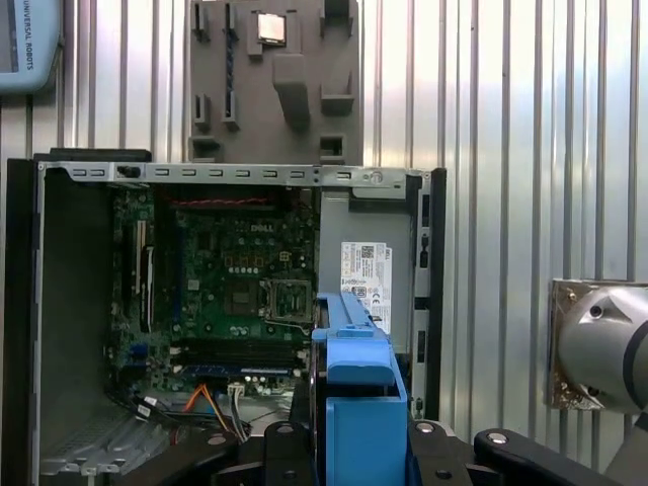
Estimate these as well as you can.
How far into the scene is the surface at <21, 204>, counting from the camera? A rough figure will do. 326 mm
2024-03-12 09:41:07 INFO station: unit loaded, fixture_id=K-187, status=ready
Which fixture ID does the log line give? K-187
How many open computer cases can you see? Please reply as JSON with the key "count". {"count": 1}
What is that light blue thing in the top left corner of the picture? It looks like part of a Universal Robots control pendant.
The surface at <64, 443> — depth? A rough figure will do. 382 mm
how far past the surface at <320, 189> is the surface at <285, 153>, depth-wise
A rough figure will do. 155 mm
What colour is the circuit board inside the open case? The circuit board is green.
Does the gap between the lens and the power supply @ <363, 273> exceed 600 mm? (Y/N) N
